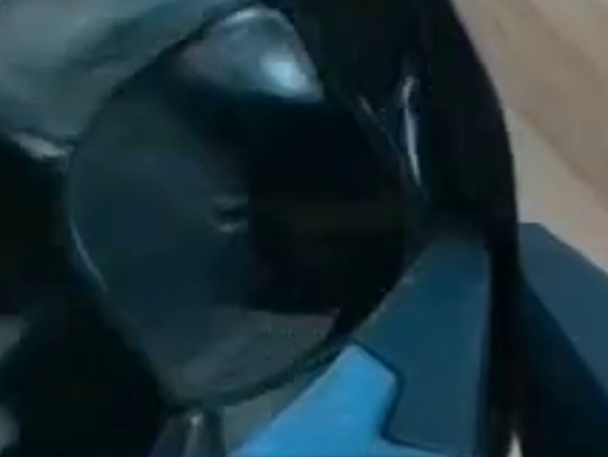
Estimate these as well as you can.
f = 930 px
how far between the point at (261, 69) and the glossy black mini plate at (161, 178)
Approx. 2.1 cm
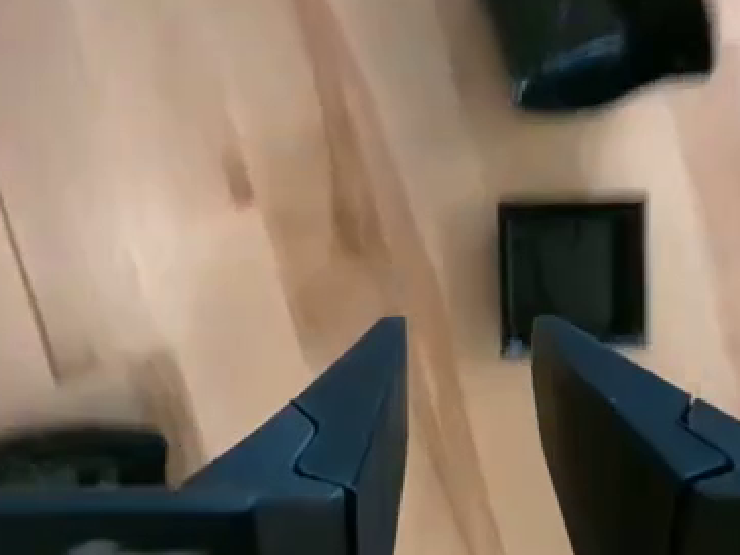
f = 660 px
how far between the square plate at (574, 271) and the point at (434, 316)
Approx. 5.9 cm
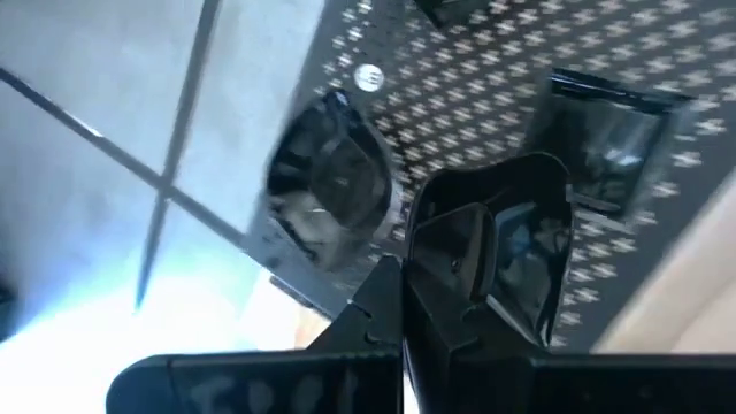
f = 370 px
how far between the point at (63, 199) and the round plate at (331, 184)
Approx. 245.6 cm
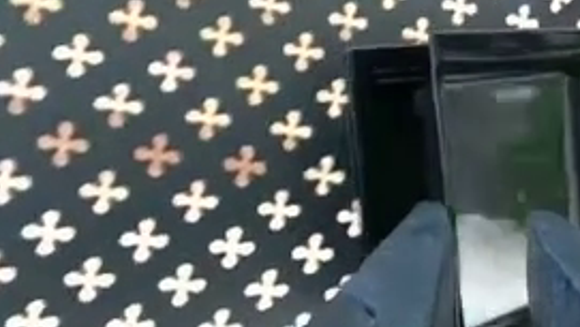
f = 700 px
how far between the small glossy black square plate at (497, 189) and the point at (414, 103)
Approx. 2.7 cm
